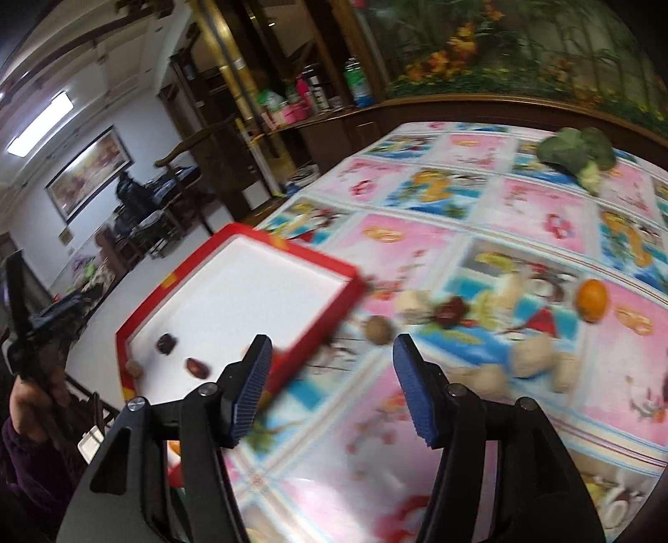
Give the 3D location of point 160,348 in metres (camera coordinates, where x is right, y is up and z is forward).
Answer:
(-0.198, -0.084, 0.243)

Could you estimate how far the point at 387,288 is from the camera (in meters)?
0.228

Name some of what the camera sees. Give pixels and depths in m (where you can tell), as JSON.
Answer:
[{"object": "pink-and-blue fruit-print cloth", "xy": [480, 234], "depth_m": 0.229}, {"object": "round brown nut-like fruit", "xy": [378, 330], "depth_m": 0.180}, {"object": "small orange citrus fruit", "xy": [592, 299]}, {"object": "dark red date", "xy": [451, 311], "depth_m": 0.170}, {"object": "dark purple sleeve", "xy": [31, 463]}]

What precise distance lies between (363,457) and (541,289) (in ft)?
0.612

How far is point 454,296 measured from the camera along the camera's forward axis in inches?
7.64

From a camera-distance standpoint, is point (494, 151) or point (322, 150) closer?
point (494, 151)

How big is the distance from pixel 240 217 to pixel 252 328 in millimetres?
1081

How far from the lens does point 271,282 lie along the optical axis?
0.923ft

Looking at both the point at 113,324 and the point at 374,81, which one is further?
the point at 113,324

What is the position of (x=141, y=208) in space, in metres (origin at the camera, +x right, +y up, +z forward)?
(-2.496, 0.889, 2.632)

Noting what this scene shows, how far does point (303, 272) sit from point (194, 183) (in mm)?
3805

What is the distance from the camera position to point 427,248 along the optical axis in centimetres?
24.4

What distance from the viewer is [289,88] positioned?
167.3 cm

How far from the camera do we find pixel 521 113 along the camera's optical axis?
69.5cm

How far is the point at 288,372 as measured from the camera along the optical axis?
18.5cm

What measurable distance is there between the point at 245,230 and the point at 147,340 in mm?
219

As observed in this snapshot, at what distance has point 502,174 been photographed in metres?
0.290

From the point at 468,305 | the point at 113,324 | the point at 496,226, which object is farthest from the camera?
the point at 113,324
